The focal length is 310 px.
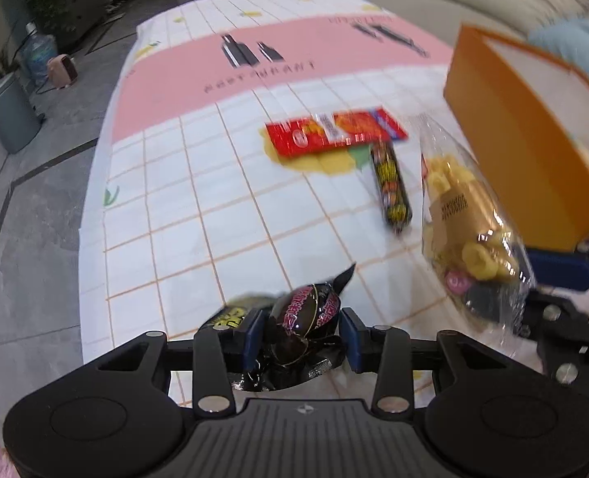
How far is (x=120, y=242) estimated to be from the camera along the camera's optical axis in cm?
24.6

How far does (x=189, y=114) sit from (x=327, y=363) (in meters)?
0.329

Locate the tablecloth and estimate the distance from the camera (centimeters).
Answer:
[205,199], 26.5 centimeters

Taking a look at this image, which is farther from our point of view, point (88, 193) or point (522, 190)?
point (88, 193)

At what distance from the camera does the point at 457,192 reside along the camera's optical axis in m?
0.117

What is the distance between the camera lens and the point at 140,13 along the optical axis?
89.40 inches

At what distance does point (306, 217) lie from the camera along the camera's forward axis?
0.815 ft

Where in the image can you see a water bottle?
(39, 57)

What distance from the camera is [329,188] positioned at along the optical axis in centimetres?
26.4

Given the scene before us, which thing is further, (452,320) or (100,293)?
(100,293)

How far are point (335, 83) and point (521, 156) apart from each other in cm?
25.3

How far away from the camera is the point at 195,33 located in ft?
1.709

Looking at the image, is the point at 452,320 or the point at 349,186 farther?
the point at 349,186

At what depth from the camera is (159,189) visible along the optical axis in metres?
0.276

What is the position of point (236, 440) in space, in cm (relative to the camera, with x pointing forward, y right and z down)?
(4.9, -1.2, 3.9)

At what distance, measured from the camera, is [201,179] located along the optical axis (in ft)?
0.914

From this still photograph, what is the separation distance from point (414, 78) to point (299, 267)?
1.119 ft

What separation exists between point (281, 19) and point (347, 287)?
60.2 cm

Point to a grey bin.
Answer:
[8, 113]

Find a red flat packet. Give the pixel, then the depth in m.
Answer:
(336, 131), 0.290 m

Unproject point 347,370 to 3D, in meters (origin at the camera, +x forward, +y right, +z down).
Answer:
(0.183, 0.034, 0.085)

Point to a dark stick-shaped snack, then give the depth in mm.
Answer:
(391, 184), 237 mm
